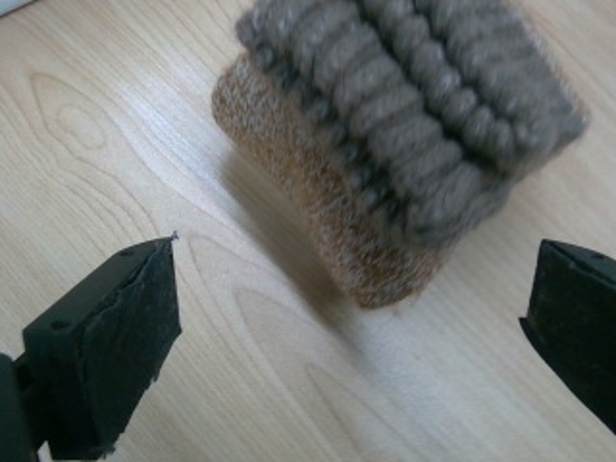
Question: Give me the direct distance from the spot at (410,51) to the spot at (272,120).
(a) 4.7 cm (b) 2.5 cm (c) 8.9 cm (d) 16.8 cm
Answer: a

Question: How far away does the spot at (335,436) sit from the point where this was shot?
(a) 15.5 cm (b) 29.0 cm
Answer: a

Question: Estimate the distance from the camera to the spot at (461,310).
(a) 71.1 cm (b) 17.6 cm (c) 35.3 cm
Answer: b

